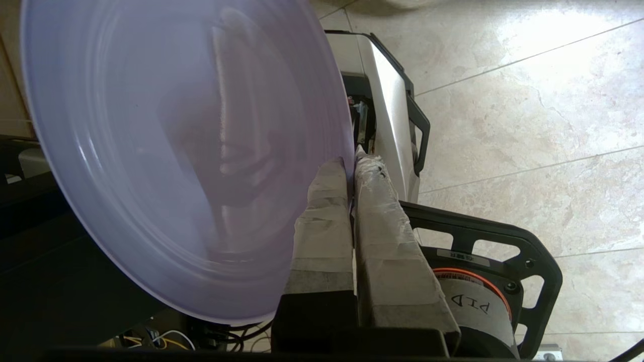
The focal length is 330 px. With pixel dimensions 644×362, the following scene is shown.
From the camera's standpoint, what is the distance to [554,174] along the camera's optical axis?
0.98 metres

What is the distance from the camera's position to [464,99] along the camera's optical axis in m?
0.98

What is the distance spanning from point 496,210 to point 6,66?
2.38m

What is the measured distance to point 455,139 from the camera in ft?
3.41

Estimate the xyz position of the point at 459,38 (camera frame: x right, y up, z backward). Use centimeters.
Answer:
(38.6, 41.4, -91.9)

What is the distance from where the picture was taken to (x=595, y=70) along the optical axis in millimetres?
845

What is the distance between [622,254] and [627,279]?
102mm

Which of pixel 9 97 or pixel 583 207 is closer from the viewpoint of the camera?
pixel 583 207

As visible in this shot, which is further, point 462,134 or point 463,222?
point 462,134

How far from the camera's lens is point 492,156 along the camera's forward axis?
3.350ft

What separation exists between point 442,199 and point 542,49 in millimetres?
530

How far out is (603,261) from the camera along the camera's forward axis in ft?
3.42

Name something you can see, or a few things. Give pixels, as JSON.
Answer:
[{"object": "plate", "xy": [166, 150]}]

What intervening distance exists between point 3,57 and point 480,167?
228.4cm

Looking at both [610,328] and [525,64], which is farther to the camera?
[610,328]

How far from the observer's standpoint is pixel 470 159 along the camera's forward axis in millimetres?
1048

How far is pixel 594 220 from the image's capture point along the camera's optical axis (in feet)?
3.28

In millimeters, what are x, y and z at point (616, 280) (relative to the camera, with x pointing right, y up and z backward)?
(965, -321, -1057)
